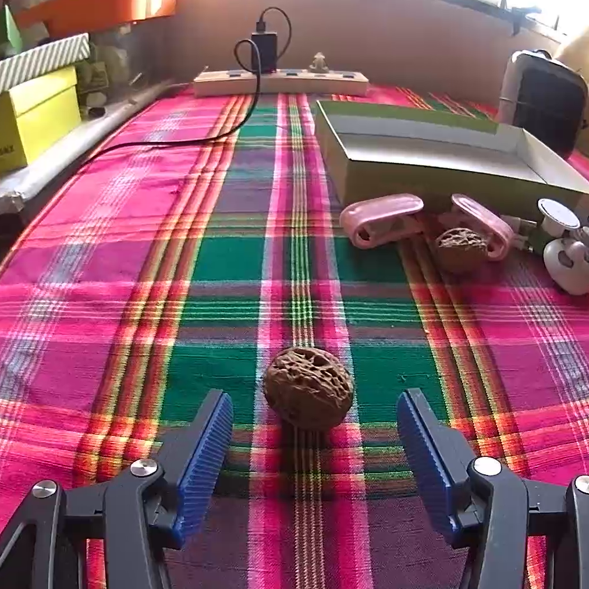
Let's figure out how wide the brown wrinkled walnut is. (Unit: cm) Answer in JSON. Answer: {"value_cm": 3.0}
What's the camera depth reading for the power strip? (Unit: cm) Answer in JSON. Answer: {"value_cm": 43.3}
checking depth order, the shallow green open box or the brown wrinkled walnut nearer the camera? Answer in JSON. Answer: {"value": "brown wrinkled walnut"}
distance from the power strip near column 280, row 81 to the brown wrinkled walnut near column 308, row 387? (Unit: cm) Answer in JSON. Answer: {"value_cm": 47.2}
